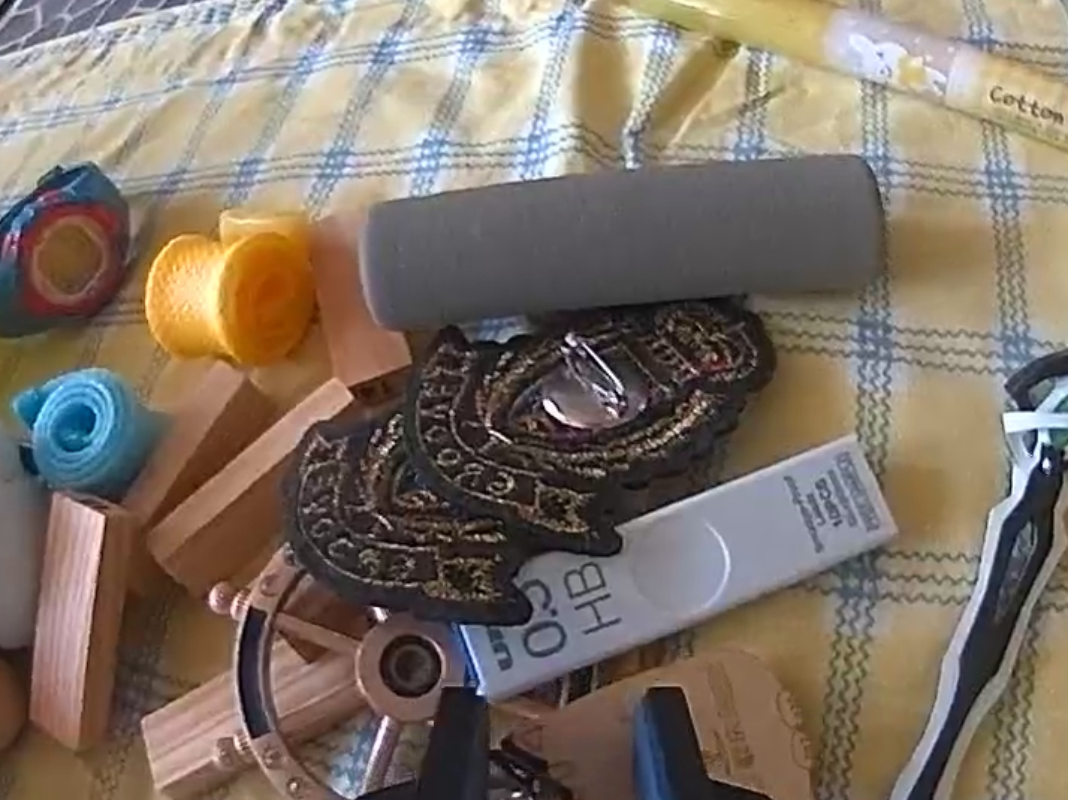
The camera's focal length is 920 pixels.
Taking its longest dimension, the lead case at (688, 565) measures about 7.5 centimeters.
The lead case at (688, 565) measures 2.0 centimeters across.
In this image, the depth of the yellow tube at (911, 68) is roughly 19.0 centimeters.
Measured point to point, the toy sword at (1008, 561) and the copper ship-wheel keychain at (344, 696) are 11.6 centimeters apart.
